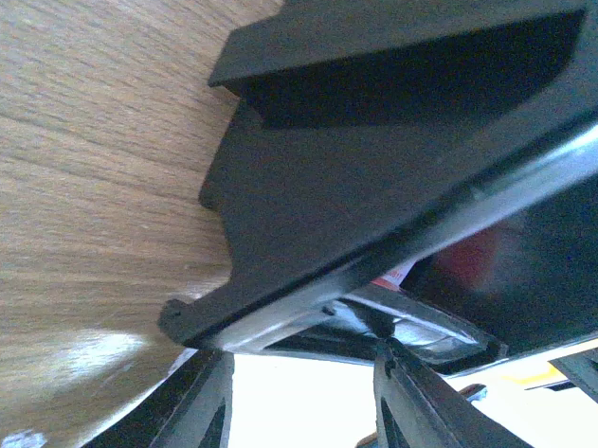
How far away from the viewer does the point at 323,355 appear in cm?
8.9

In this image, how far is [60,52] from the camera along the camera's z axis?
6.8 centimetres

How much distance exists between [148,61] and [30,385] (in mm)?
70

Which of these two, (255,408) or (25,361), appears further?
(255,408)

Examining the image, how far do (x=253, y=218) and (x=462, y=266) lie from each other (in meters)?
0.11

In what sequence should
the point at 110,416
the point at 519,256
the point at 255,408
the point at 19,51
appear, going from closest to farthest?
the point at 19,51 → the point at 110,416 → the point at 255,408 → the point at 519,256

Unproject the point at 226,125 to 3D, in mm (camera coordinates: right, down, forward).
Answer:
(-18, -25, 93)

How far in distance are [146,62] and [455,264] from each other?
13.0 centimetres

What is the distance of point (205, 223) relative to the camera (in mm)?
94

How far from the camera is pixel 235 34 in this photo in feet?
0.29

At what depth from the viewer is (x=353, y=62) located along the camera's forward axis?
0.06 metres

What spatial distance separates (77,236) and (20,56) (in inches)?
1.31

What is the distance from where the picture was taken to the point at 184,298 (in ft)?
0.31

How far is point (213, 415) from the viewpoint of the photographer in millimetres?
81

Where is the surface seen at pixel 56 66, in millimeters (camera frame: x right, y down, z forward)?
(-44, -29, 67)

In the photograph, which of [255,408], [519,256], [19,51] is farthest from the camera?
[519,256]

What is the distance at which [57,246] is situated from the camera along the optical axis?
0.237ft

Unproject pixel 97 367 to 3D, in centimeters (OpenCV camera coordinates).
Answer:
(-4.5, 3.2, 8.1)

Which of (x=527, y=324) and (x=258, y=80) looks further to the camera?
(x=527, y=324)

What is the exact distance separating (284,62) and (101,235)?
0.168 ft

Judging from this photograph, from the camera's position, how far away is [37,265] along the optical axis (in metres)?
0.07

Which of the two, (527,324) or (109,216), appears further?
(527,324)

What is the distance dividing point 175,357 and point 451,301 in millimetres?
110
